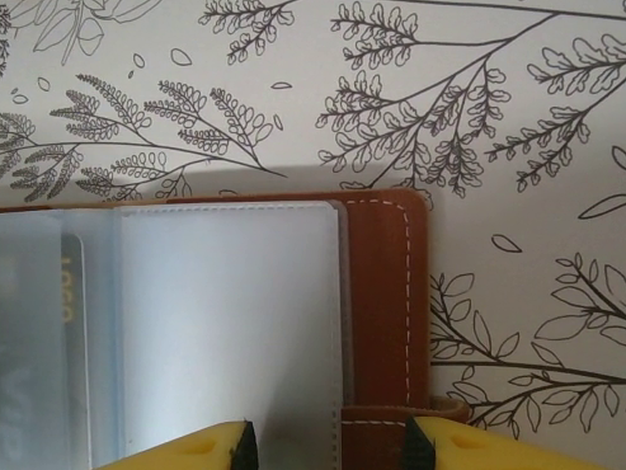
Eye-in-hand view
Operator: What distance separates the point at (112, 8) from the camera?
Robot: 5.2in
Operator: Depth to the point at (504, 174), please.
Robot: 3.6in
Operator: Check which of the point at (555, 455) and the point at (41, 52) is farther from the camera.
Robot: The point at (41, 52)
